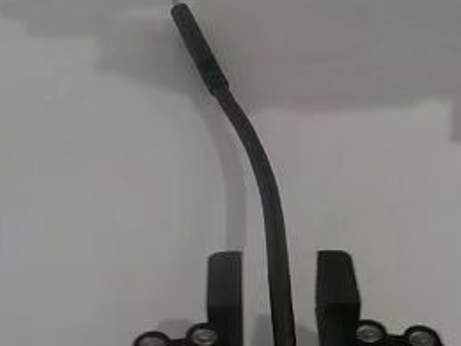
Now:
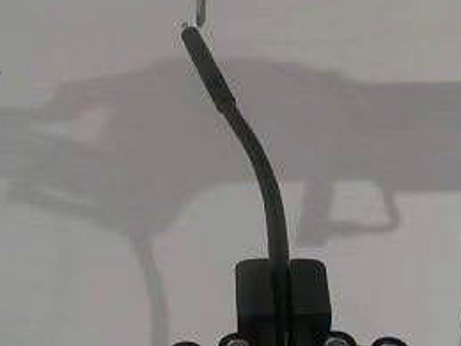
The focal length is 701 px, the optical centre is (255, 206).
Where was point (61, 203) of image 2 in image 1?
[29, 188]
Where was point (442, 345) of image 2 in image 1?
out of view
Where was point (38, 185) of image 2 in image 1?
[0, 161]
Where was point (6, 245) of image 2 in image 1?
out of view
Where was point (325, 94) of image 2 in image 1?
[387, 44]
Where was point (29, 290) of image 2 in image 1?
out of view
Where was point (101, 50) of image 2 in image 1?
out of view
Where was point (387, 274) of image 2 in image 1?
out of view
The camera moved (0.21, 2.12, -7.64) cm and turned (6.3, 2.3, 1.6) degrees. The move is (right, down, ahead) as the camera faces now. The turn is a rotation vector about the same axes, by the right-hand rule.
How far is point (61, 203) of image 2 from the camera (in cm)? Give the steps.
Same point in image 1: (29, 188)
Lens distortion: small
Without the rotation = (29, 188) rotated by (-6.3, -2.3, -1.6) degrees = (-3, 272)
Parallax in y = 272 - 203 = 69 px
Pixels from centre = 272 - 206 = 66 px
Depth = (focal length · move down - pixels from centre · move ahead) / parallax = (701 · 2.12 - 66 · (-7.64)) / 69 = (1486.12 - (-504.24)) / 69 = 1990.36 / 69 = 28.8 cm
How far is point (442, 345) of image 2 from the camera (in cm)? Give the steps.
Same point in image 1: out of view, so can't triangulate
Depth ≈ 23.8 cm
